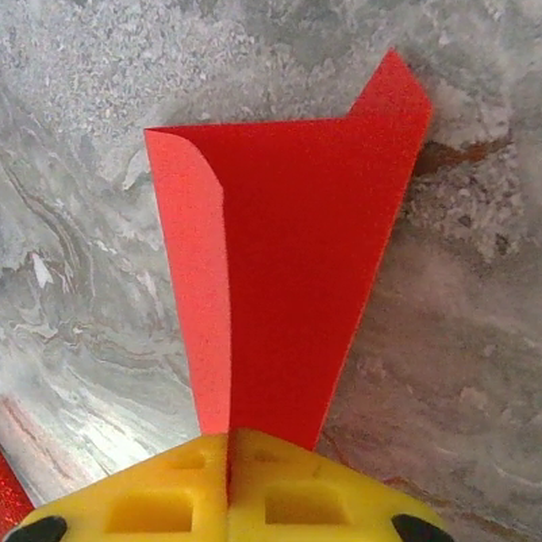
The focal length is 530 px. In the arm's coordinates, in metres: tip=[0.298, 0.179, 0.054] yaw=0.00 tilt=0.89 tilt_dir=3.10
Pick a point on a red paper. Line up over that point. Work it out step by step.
Red paper: pixel (277, 211)
Going straight down, the gripper lands at: (333, 393)
Error right in the picture ≈ -0.007 m
Error up in the picture ≈ 0.040 m
Picture right, in the arm's axes = (cos(yaw), sin(yaw)) = (cos(0.00), sin(0.00)) = (1.000, 0.000)
Picture up, in the arm's axes = (-sin(yaw), cos(yaw)) = (0.000, 1.000)
Move = error right * picture right + error up * picture up = -0.007 * (1.000, 0.000) + 0.040 * (0.000, 1.000) = (-0.007, 0.040) m
New position = tip + move = (0.298, 0.179) + (-0.007, 0.040) = (0.291, 0.219) m
Distance to move = sqrt((-0.007)^2 + 0.040^2) = 0.041 m
Lined up before the move (within 0.02 m)? 0.041 >= 0.02, so no
